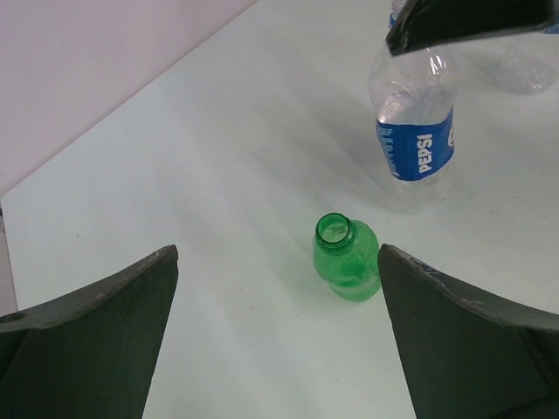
I need the approach-axis distance from the fingertips to the green bottle.
[1] 13 cm [2] 28 cm [3] 3 cm [4] 6 cm
Answer: [4]
Determine the left-right offset of the blue label at (417, 150) from the fingertips.
[1] right: 12 cm [2] left: 12 cm
Answer: [1]
The blue label at (417, 150) — how far ahead of the fingertips along the approach axis?
[1] 30 cm [2] 7 cm [3] 14 cm
Answer: [3]
How far must the arm move sideways so the gripper is aligned with the green bottle?
[1] right: 5 cm [2] left: 5 cm
Answer: [1]
